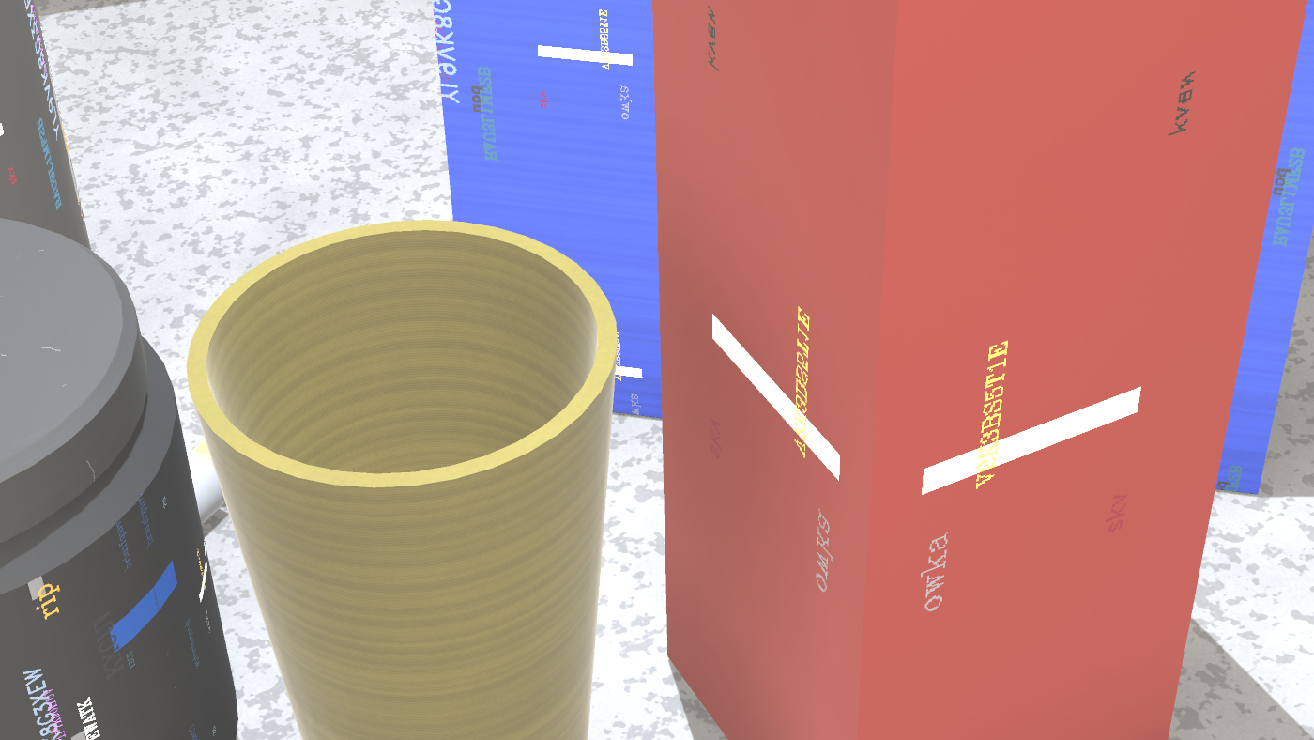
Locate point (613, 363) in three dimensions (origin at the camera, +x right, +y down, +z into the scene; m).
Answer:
(-0.007, -0.001, 0.336)

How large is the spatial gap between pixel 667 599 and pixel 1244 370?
0.427 feet

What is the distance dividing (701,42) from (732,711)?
14.0 centimetres

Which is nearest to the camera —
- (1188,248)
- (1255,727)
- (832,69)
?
(832,69)

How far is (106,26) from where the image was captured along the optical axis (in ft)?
2.10

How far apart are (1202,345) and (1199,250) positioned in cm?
2.0

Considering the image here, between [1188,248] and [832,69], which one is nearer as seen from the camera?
[832,69]

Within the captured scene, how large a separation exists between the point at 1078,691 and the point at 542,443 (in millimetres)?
123

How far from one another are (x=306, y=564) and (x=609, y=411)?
5.2 cm

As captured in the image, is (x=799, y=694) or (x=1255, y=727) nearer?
(x=799, y=694)

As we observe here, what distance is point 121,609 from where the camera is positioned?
1.188 feet

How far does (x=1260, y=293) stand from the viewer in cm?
44.2

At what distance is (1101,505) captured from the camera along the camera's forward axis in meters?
0.36

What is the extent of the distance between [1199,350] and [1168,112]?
51 mm

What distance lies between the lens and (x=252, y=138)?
593 millimetres

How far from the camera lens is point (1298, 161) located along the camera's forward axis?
42.2cm

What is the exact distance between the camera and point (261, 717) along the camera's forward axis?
43.1 centimetres

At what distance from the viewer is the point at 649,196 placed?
1.509 ft

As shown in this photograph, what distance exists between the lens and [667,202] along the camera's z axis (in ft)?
1.20

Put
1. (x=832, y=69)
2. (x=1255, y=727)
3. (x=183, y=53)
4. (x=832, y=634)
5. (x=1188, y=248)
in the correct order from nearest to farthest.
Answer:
(x=832, y=69), (x=1188, y=248), (x=832, y=634), (x=1255, y=727), (x=183, y=53)

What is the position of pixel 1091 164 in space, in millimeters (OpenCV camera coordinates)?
(62, -29, 312)

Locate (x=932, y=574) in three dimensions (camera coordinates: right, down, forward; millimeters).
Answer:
(44, 32, 349)
